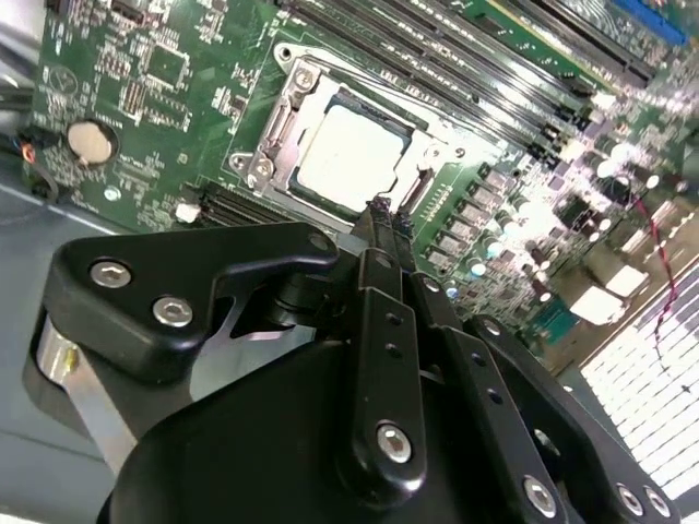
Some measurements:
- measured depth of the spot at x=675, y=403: 19 centimetres
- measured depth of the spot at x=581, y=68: 17 centimetres
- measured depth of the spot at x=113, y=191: 22 centimetres
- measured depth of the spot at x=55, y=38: 19 centimetres
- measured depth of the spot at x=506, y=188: 22 centimetres
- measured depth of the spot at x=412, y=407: 7 centimetres
